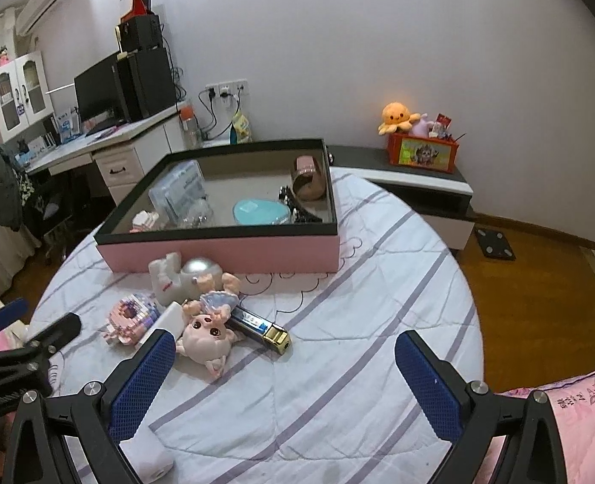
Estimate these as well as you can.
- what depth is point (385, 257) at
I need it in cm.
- Point (385, 257) lies at roughly 27.0 cm from the camera.
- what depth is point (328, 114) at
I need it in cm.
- Point (328, 114) lies at roughly 124.7 cm from the camera.
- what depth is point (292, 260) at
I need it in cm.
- Point (292, 260) lies at roughly 25.3 cm from the camera.
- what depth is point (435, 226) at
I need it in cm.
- Point (435, 226) lies at roughly 111.1 cm from the camera.
